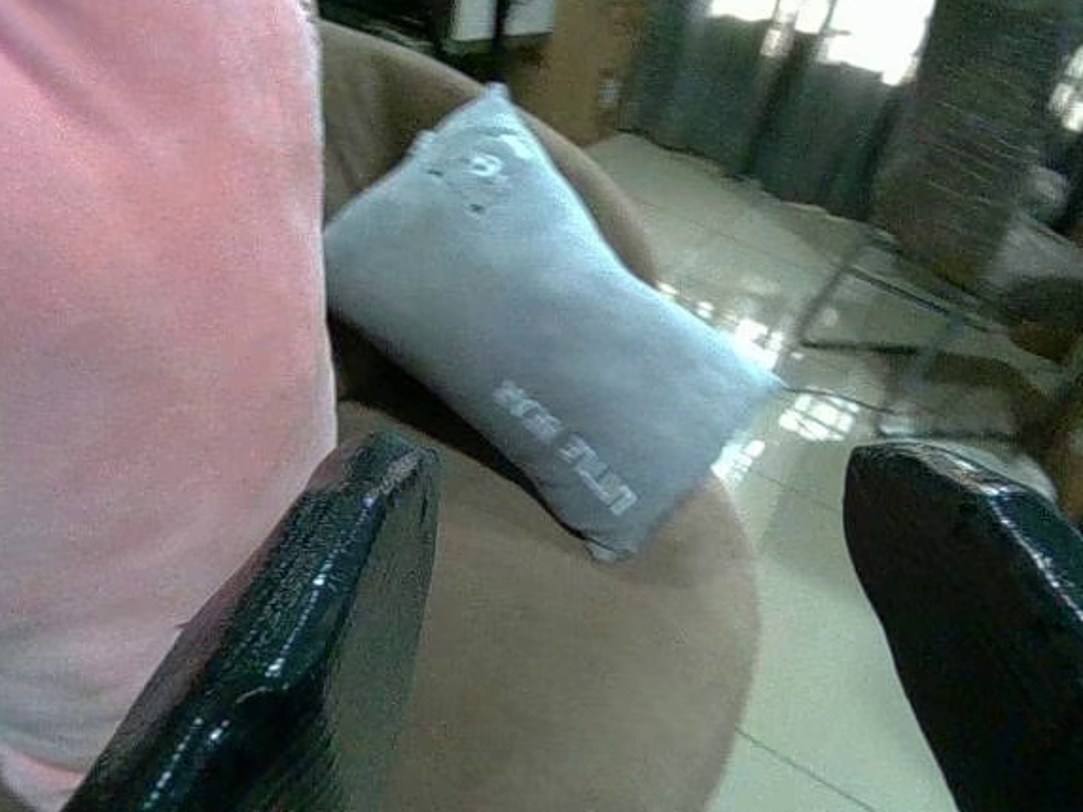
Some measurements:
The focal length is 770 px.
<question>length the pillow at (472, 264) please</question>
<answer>14.5 inches</answer>
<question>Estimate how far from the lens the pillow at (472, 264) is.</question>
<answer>25.1 inches</answer>
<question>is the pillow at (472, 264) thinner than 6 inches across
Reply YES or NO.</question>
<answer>NO</answer>
